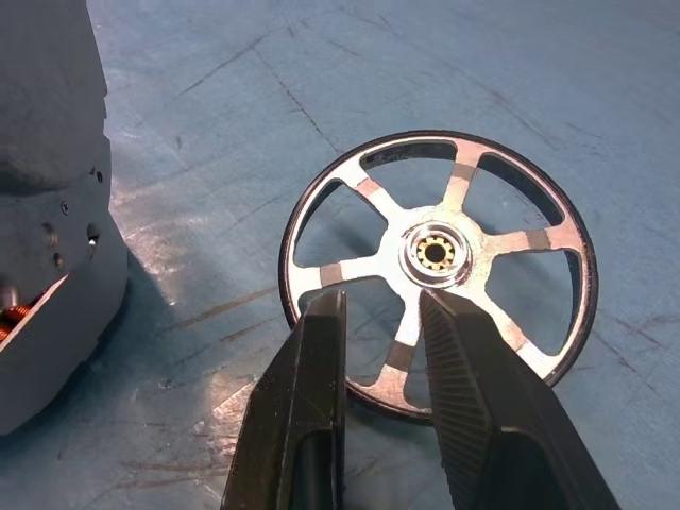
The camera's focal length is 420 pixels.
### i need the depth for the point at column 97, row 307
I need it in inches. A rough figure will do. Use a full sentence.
The point at column 97, row 307 appears at a camera distance of 4 in.

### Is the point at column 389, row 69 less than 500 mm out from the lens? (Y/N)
Y

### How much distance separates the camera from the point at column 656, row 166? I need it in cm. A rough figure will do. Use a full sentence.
The camera is separated from the point at column 656, row 166 by 18 cm.

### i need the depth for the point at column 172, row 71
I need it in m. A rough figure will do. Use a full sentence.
Measured from the camera, the point at column 172, row 71 is 0.20 m away.

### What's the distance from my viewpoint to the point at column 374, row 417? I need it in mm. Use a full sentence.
Measured from the camera, the point at column 374, row 417 is 114 mm away.

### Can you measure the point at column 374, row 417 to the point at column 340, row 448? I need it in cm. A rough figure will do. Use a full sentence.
From the point at column 374, row 417 to the point at column 340, row 448 it is 6 cm.

